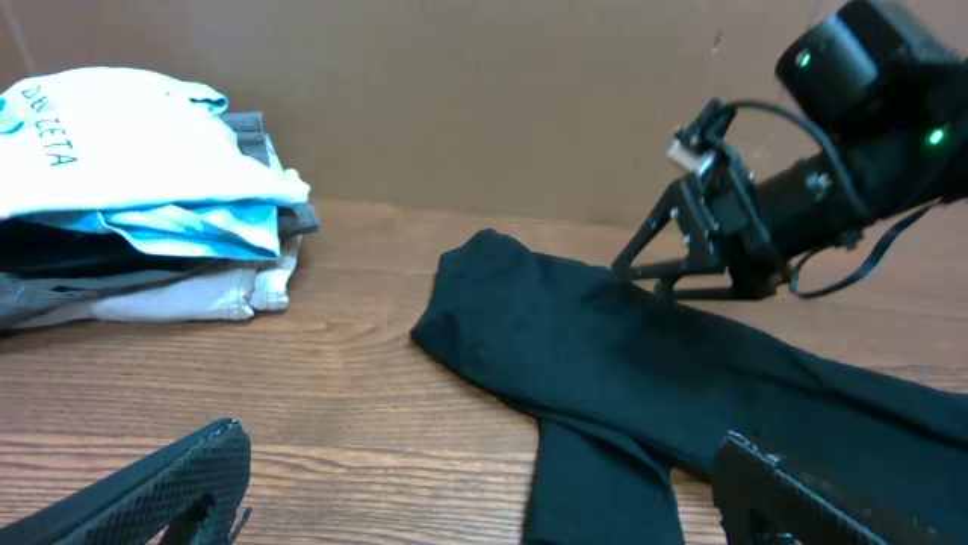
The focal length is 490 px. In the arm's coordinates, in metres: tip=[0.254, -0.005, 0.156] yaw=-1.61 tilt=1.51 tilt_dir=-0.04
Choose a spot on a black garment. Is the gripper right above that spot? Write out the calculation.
Black garment: at (637, 373)
Where the gripper would land: below the image
Offset right in the image ≈ 0.138 m
Offset up in the image ≈ 0.228 m
Image right, in the arm's axes = (cos(yaw), sin(yaw)) = (cos(-1.61), sin(-1.61)) = (-0.039, -0.999)
Image up, in the arm's axes = (-sin(yaw), cos(yaw)) = (0.999, -0.039)
Move = offset right * image right + offset up * image up = 0.138 * (-0.039, -0.999) + 0.228 * (0.999, -0.039) = (0.222, -0.147) m
New position = tip + move = (0.254, -0.005) + (0.222, -0.147) = (0.476, -0.152) m
Length of the move = sqrt(0.222^2 + (-0.147)^2) = 0.266 m
Lined up (within 0.02 m)? 0.266 >= 0.02, so no
